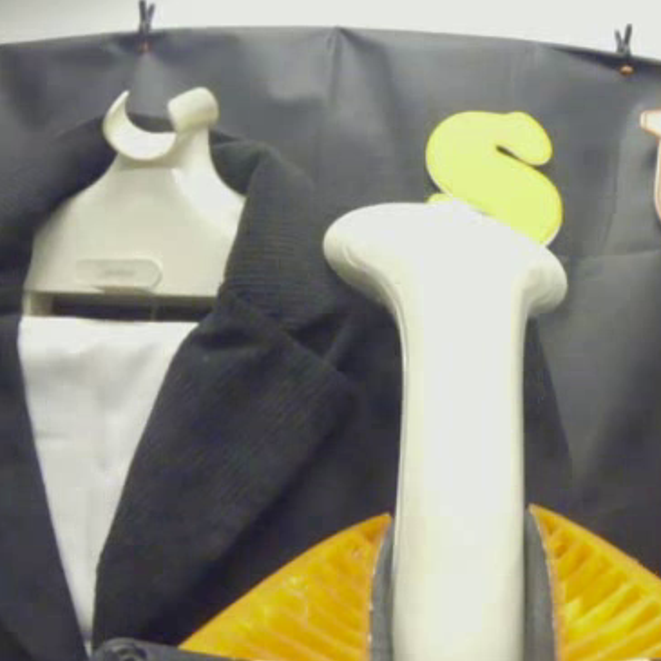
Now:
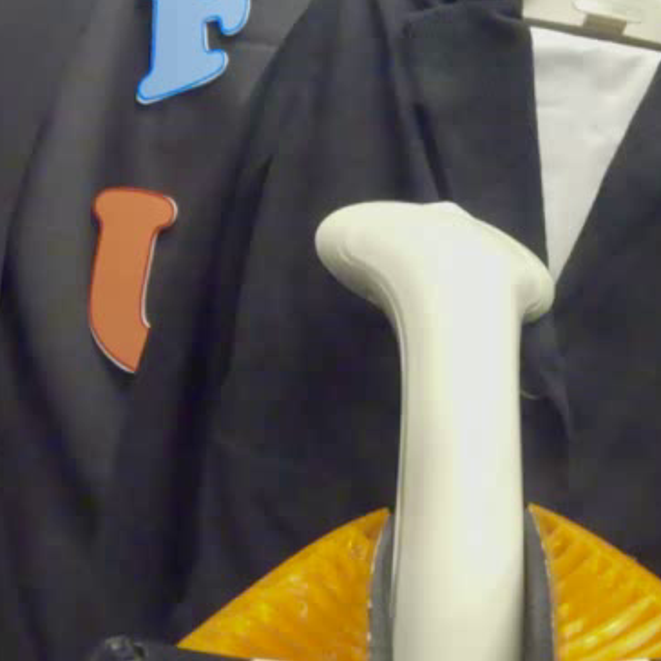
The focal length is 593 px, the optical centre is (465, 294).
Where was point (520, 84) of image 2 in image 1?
[8, 422]
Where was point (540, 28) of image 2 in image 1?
[43, 315]
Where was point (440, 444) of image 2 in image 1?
moved
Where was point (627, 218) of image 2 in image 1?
[139, 598]
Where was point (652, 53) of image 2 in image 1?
[173, 323]
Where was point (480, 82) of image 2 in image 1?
out of view
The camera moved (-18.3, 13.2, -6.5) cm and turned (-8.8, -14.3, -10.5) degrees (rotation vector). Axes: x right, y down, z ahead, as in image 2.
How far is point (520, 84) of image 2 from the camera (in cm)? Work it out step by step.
In image 1: (8, 422)
Lens distortion: too large to triangulate
Estimated depth: about 31.8 cm
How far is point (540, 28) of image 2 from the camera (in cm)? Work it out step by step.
In image 1: (43, 315)
Lens distortion: too large to triangulate
Estimated depth: about 33.8 cm
